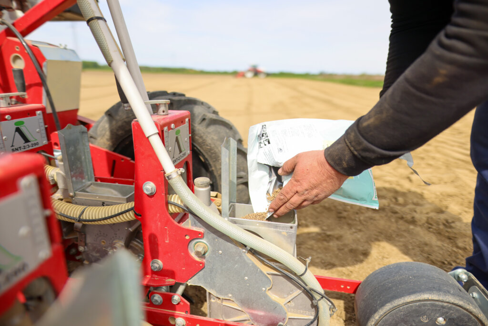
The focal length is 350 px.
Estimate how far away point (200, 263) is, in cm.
102.3
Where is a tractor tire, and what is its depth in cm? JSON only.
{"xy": [201, 138], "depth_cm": 137.4}
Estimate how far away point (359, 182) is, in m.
1.03
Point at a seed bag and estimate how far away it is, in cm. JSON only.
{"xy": [288, 146], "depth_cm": 104.2}
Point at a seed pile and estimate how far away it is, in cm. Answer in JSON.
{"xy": [262, 213], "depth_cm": 105.5}
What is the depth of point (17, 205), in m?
0.48
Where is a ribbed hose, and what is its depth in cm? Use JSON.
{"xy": [93, 213], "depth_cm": 106.2}
